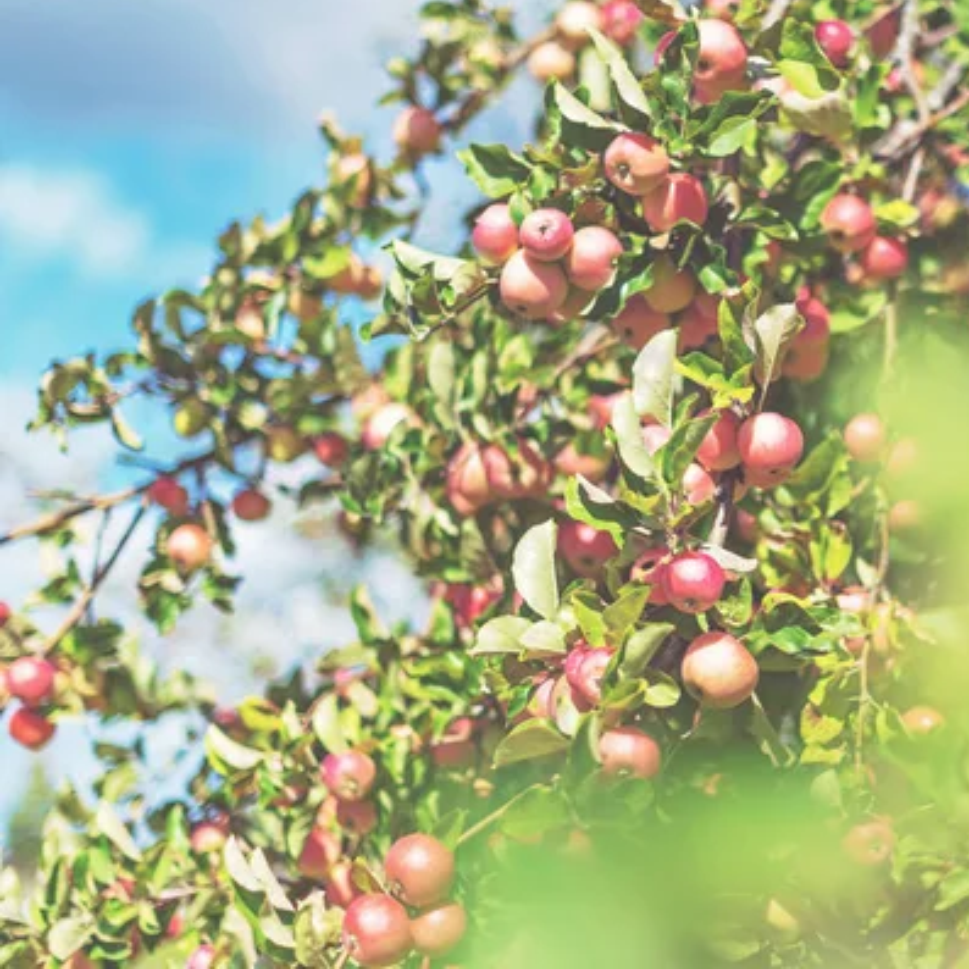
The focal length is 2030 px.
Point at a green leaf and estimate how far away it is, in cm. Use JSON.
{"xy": [538, 569], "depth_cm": 149.9}
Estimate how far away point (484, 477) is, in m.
1.941
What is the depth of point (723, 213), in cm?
168.5
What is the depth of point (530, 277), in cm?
158.1
